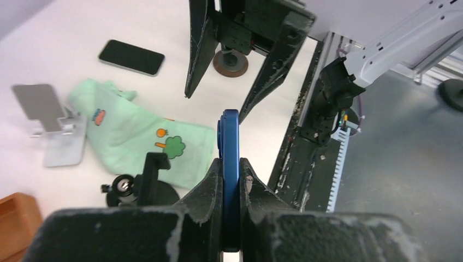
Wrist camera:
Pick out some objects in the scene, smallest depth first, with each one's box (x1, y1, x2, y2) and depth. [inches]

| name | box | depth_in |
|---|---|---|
| black clamp stand | [101, 152, 180, 207] | 10.0 |
| orange box | [0, 193, 43, 262] | 15.8 |
| silver phone stand | [12, 84, 87, 167] | 16.9 |
| green cloth | [68, 79, 216, 189] | 17.9 |
| black smartphone | [99, 39, 165, 76] | 22.7 |

